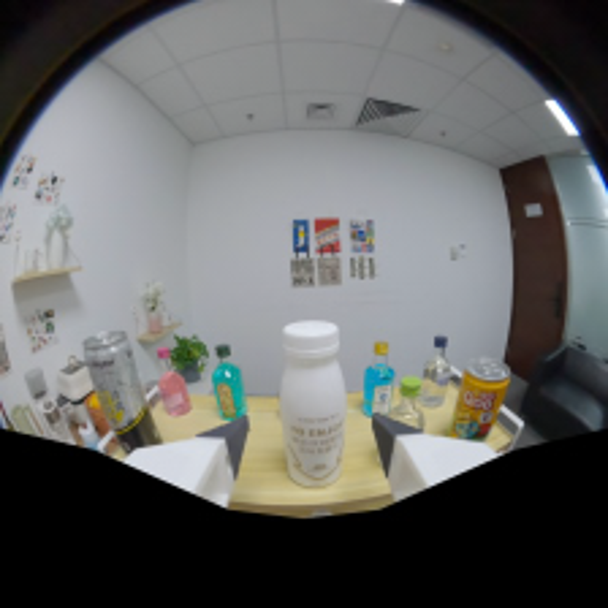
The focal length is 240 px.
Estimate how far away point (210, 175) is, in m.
1.810
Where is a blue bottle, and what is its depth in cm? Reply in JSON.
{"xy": [381, 378], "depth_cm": 26.3}
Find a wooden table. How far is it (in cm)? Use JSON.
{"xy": [259, 476], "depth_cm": 18.3}
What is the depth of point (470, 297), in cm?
201.9
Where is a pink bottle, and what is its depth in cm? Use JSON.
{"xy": [175, 392], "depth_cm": 27.2}
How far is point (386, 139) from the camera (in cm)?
176.3
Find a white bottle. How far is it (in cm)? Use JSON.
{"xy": [310, 403], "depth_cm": 15.3}
